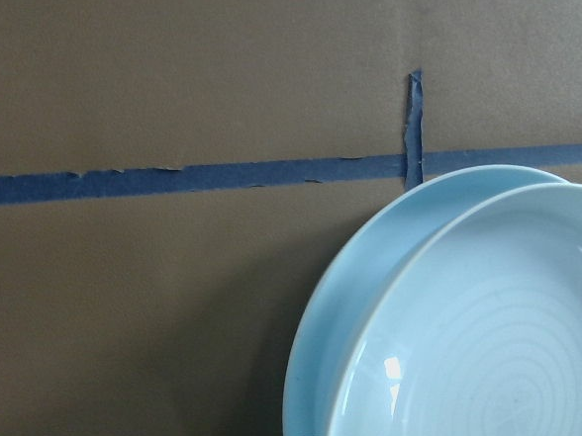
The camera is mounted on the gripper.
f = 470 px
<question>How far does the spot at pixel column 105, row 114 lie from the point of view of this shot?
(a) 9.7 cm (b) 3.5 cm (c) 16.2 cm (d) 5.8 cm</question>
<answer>(c) 16.2 cm</answer>
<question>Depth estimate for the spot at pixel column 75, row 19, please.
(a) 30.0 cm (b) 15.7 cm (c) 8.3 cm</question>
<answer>(b) 15.7 cm</answer>
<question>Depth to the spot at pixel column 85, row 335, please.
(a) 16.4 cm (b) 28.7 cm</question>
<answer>(a) 16.4 cm</answer>
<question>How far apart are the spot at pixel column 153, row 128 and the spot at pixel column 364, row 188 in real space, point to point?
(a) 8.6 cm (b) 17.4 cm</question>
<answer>(a) 8.6 cm</answer>
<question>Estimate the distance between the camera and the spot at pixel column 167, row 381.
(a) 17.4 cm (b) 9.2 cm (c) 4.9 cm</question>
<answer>(a) 17.4 cm</answer>
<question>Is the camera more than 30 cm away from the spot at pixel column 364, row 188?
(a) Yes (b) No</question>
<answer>(b) No</answer>
